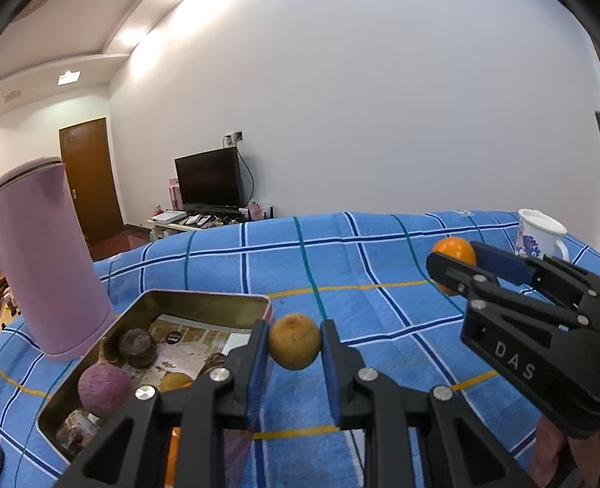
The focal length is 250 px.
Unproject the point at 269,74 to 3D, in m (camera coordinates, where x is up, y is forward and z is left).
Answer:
(1.124, 1.357, 0.190)

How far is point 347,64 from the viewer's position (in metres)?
1.106

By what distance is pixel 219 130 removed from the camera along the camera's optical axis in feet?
5.700

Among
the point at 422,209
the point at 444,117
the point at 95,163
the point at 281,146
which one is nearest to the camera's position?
the point at 444,117

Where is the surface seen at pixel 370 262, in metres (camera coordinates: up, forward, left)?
(-0.024, 0.316, -0.092)

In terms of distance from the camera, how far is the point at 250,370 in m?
0.077

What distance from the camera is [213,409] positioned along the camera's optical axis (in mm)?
57

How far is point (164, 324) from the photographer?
0.236 meters

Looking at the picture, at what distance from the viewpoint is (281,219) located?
36.0cm

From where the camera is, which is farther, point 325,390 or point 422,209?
point 422,209

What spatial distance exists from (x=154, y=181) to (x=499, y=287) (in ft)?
10.149

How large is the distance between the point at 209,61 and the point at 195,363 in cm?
219.7

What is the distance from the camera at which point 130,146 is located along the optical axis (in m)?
2.616

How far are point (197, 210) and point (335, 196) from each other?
1.186 metres

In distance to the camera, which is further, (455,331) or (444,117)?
(444,117)

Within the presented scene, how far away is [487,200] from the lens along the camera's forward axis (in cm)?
98.1

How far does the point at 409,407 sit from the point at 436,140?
1305 mm

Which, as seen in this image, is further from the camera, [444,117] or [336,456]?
[444,117]

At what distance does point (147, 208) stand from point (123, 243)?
2.213ft

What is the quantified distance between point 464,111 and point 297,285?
48.65 inches

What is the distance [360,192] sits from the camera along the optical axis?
4.466 ft

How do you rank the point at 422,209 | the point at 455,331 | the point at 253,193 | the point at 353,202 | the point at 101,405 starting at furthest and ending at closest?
the point at 253,193 > the point at 353,202 > the point at 422,209 > the point at 455,331 > the point at 101,405

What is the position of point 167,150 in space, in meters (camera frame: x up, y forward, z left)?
(0.992, 2.182, 1.350)
